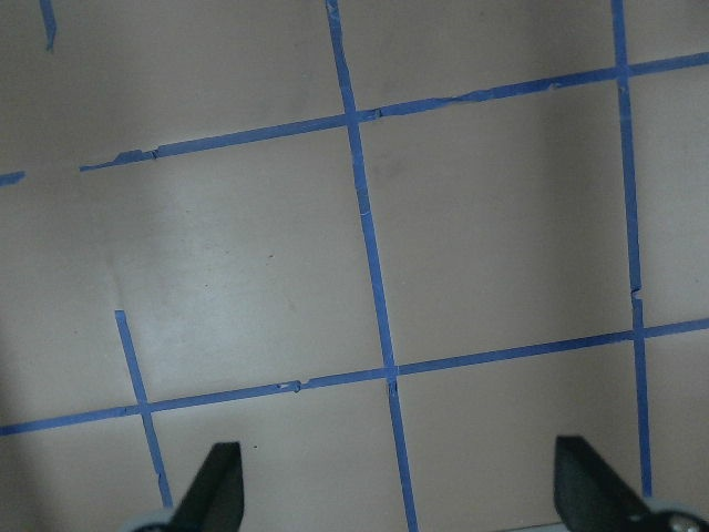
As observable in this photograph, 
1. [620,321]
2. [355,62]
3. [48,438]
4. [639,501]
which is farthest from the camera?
[48,438]

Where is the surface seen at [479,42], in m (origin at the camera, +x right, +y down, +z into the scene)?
(0.105, -0.192, 0.443)

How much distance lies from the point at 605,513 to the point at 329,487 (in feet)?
1.492

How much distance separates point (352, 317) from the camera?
49.2cm

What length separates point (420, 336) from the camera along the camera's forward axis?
1.624 ft

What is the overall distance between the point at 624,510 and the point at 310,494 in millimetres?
470

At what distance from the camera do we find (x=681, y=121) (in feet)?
1.486

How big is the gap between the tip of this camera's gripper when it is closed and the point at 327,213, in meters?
0.333

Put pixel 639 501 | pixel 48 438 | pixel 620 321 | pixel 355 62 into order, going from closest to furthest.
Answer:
pixel 639 501 → pixel 355 62 → pixel 620 321 → pixel 48 438

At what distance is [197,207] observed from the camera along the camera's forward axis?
1.555 ft

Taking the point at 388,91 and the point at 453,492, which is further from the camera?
the point at 453,492

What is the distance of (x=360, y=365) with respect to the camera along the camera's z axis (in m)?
0.502

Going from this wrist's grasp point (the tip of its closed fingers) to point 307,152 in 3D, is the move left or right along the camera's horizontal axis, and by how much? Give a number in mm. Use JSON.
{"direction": "left", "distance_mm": 56}

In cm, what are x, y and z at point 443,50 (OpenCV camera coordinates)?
(7.5, -18.6, 44.5)

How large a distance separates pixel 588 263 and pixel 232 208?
1.096 feet

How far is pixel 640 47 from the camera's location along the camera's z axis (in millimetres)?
441

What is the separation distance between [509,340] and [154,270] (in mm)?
344

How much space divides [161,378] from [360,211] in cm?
25.6

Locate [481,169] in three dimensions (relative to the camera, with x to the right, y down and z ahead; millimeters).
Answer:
(112, -87, 464)

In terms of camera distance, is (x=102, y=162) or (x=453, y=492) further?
(x=453, y=492)

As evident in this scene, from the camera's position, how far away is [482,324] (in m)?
0.492

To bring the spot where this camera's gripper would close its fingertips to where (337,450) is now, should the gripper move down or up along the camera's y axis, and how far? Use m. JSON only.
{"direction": "down", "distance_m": 0.128}

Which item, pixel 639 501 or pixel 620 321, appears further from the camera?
pixel 620 321

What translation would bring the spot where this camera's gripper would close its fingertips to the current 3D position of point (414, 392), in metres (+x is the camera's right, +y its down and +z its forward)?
(0.045, 0.067, 0.346)

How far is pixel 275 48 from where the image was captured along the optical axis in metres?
0.446

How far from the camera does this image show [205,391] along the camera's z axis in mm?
509

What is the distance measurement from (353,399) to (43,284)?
0.317 meters
